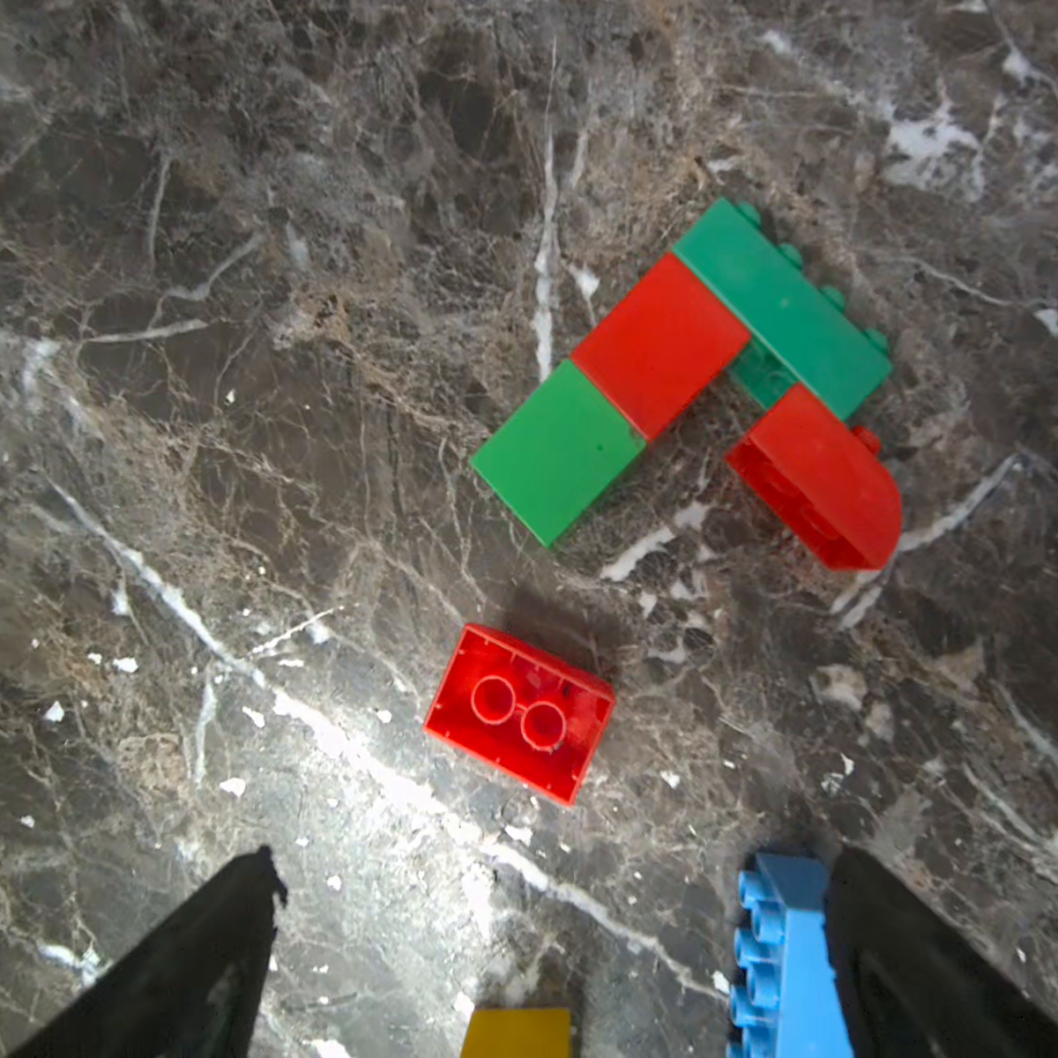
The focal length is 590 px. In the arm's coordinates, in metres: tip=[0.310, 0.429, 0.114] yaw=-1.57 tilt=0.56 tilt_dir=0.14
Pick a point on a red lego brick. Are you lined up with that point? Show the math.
Red lego brick: at (521, 711)
Spot straight below the gripper: (564, 757)
Error right in the image ≈ -0.013 m
Error up in the image ≈ 0.011 m
Image right, in the arm's axes = (cos(yaw), sin(yaw)) = (cos(-1.57), sin(-1.57)) = (0.001, -1.000)
Image up, in the arm's axes = (-sin(yaw), cos(yaw)) = (1.000, 0.001)
Move = error right × image right + error up × image up = -0.013 × (0.001, -1.000) + 0.011 × (1.000, 0.001) = (0.011, 0.013) m
New position = tip + move = (0.310, 0.429) + (0.011, 0.013) = (0.321, 0.442) m
Distance to move = √(0.011² + 0.013²) = 0.017 m
Lined up (within 0.02 m)? 0.017 < 0.02, so yes
